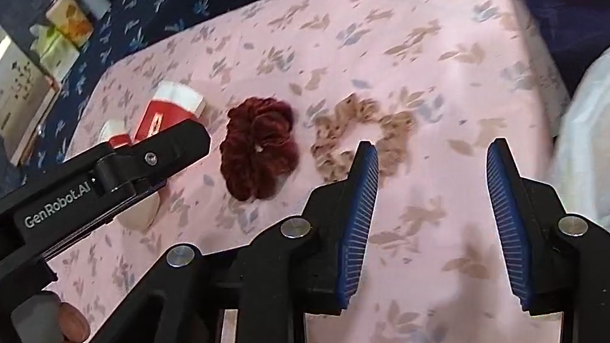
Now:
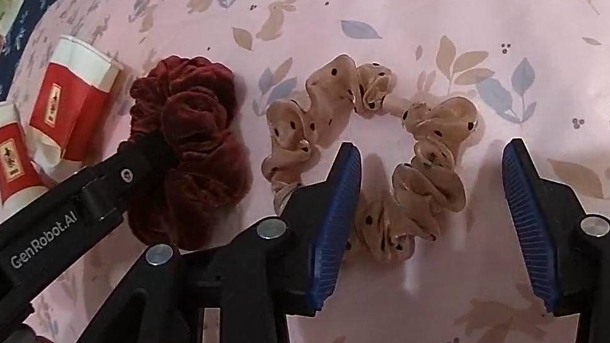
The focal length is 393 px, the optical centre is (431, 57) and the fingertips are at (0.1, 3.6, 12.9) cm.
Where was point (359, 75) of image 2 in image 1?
[361, 103]
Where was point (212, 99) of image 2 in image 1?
[281, 118]
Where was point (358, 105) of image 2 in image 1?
[359, 117]
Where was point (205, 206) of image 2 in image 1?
[276, 171]
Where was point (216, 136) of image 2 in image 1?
[284, 136]
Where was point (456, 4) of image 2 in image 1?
[411, 70]
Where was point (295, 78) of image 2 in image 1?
[327, 108]
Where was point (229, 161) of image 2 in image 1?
[291, 149]
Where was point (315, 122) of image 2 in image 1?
[339, 126]
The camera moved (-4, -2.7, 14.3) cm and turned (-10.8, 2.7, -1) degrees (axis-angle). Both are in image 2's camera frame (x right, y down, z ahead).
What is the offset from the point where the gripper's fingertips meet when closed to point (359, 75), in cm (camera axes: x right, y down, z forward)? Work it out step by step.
In image 1: (361, 103)
Lens distortion: small
Without the rotation = (361, 103) rotated by (10.8, -2.7, 1) degrees = (342, 27)
Disparity in y = 27 - 75 = -48 px
Pixels from centre = 27 - 57 = -30 px
Depth = (focal length * move down - pixels from centre * move ahead) / disparity = (393 * (-2.7) - (-30) * 14.3) / (-48) = (-1061.1 - (-429)) / (-48) = -632.1 / (-48) = 13.2 cm
Right of the camera = (x - centre x) * depth / focal length = (359 - 431) * 13.2 / 393 = -2.4 cm
Down from the camera = (y - centre y) * depth / focal length = (75 - 57) * 13.2 / 393 = 0.6 cm
Offset = (right, down, depth) - fingertips = (-2.4, 0.6, 13.2) - (0.1, 3.6, 12.9) = (-2.5, -3.0, 0.3) cm
Between the fingers? no
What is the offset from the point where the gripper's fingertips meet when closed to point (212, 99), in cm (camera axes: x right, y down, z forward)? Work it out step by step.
In image 1: (281, 118)
Lens distortion: large, but it has little effect on this depth
Without the rotation = (281, 118) rotated by (10.8, -2.7, 1) degrees = (261, 41)
Disparity in y = 41 - 99 = -58 px
Pixels from centre = 41 - 57 = -16 px
Depth = (focal length * move down - pixels from centre * move ahead) / disparity = (393 * (-2.7) - (-16) * 14.3) / (-58) = (-1061.1 - (-228.8)) / (-58) = -832.3 / (-58) = 14.3 cm
Right of the camera: about -9.0 cm
Down from the camera: about 1.7 cm
Offset = (right, down, depth) - fingertips = (-9.0, 1.7, 14.3) - (0.1, 3.6, 12.9) = (-9.1, -1.9, 1.4) cm
Between the fingers? no
